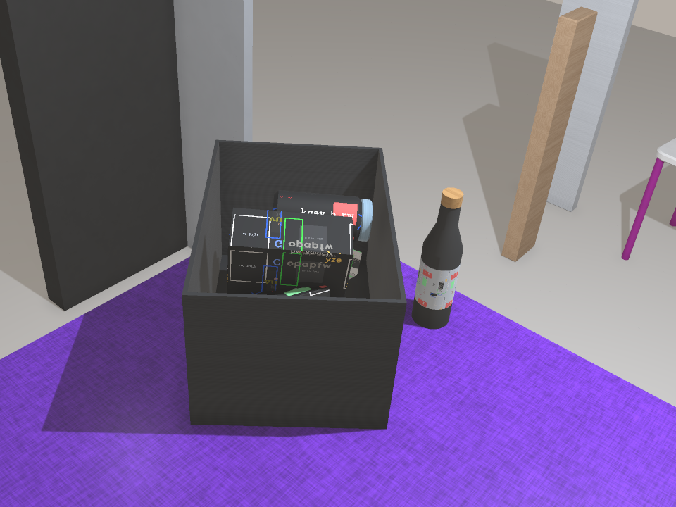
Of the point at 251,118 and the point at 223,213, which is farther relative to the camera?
the point at 251,118

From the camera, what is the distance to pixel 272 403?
3.202 ft

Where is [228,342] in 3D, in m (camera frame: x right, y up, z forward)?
(-0.132, -0.107, 0.912)

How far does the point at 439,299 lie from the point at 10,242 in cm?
203.3

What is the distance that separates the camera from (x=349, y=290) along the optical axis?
1242mm

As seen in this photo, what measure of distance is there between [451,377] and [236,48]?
4.453ft

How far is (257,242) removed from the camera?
96.3 cm

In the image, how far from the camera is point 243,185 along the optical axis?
3.992ft

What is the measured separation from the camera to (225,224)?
4.135ft

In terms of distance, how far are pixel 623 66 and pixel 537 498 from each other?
410.7 cm

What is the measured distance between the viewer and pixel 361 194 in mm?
1233

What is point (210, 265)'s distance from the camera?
3.675ft

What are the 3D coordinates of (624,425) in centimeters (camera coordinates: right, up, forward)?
(39.7, -23.8, 104.7)

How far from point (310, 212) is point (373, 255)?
0.178 m

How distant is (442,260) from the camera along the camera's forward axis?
110.5 centimetres

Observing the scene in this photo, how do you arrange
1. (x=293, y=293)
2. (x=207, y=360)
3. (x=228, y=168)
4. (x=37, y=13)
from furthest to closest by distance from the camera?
1. (x=37, y=13)
2. (x=228, y=168)
3. (x=293, y=293)
4. (x=207, y=360)

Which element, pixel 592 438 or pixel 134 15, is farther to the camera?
pixel 134 15
